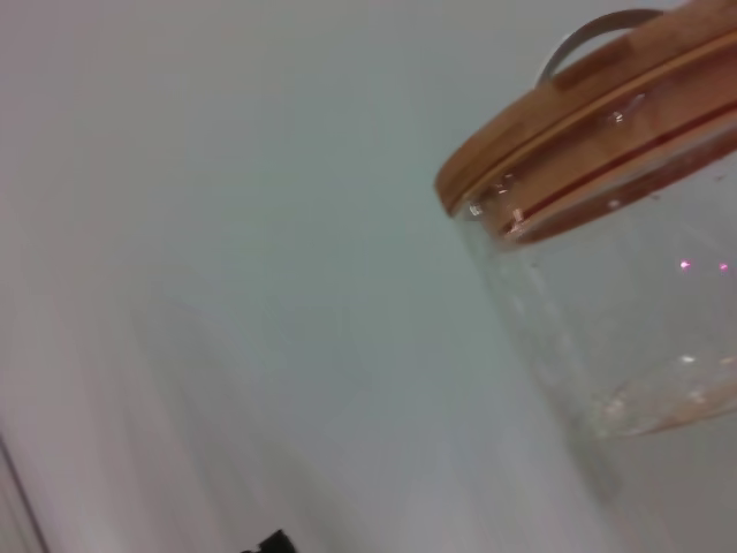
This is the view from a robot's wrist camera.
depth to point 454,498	0.393 m
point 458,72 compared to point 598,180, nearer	point 598,180
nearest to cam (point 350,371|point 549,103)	point 549,103
